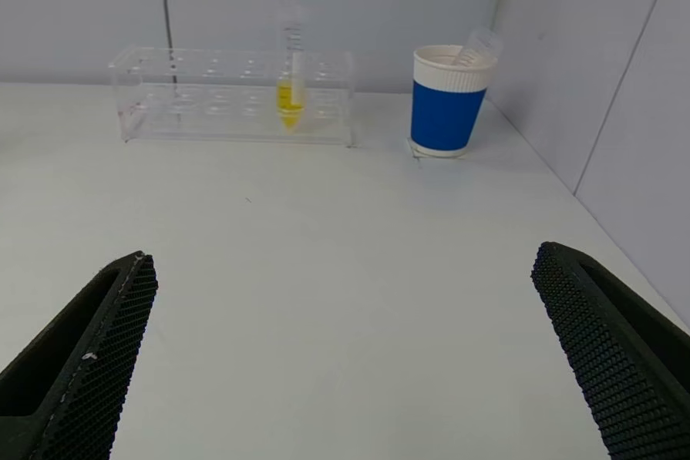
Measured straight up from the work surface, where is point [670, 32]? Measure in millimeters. 143 millimetres
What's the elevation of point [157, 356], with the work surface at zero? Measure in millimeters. 0 millimetres
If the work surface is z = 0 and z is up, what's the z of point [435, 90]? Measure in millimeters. 67 millimetres
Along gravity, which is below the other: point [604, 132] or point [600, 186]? Point [600, 186]
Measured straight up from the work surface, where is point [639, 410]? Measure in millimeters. 146 millimetres
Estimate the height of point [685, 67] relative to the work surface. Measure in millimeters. 129 millimetres
